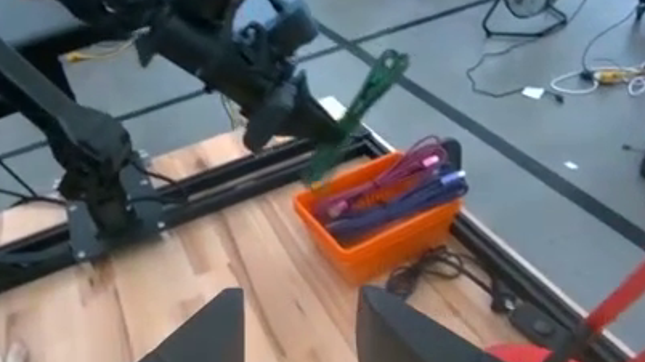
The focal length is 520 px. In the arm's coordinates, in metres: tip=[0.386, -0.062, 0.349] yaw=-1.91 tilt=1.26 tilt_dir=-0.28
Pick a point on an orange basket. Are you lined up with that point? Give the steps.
Orange basket: pixel (365, 258)
Where the gripper would land if lowered straight down: below the image
Gap right in the image ≈ 0.049 m
Gap up in the image ≈ 0.317 m
Image right, in the arm's axes = (cos(yaw), sin(yaw)) = (cos(-1.91), sin(-1.91)) = (-0.333, -0.943)
Image up, in the arm's axes = (-sin(yaw), cos(yaw)) = (0.943, -0.333)
Move = gap right * image right + gap up * image up = 0.049 * (-0.333, -0.943) + 0.317 * (0.943, -0.333) = (0.283, -0.152) m
Target = tip + move = (0.386, -0.062) + (0.283, -0.152) = (0.669, -0.214) m
Length of the move = sqrt(0.283^2 + (-0.152)^2) = 0.321 m
Lined up (within 0.02 m)? 0.321 >= 0.02, so no
